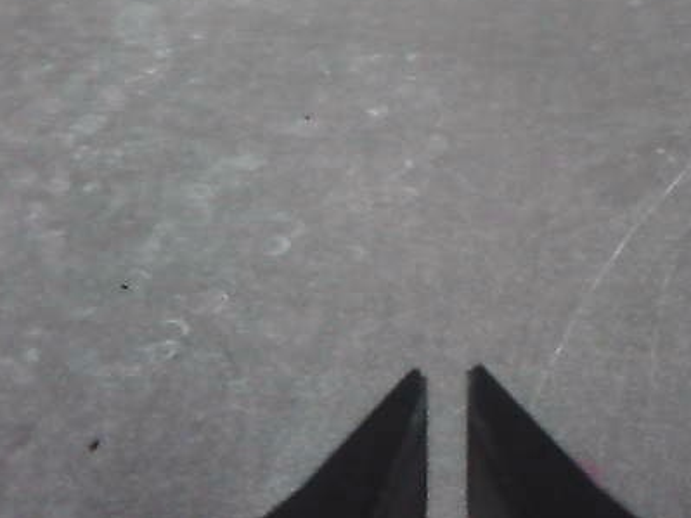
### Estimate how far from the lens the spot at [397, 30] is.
57 cm.

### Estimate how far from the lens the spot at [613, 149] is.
41 cm.

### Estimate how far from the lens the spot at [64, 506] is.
26 cm.

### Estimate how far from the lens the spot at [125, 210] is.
39 cm.

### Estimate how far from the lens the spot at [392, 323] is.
31 cm.

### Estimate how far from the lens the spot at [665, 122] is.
44 cm.

